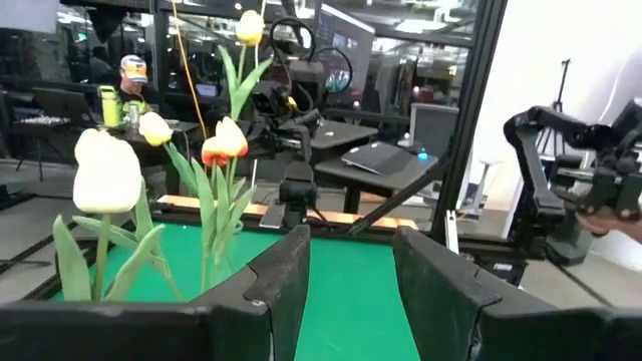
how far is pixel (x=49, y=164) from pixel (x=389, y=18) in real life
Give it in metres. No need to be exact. approx. 3.8 m
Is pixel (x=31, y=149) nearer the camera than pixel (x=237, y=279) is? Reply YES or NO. NO
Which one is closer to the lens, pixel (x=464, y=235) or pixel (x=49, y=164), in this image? pixel (x=464, y=235)
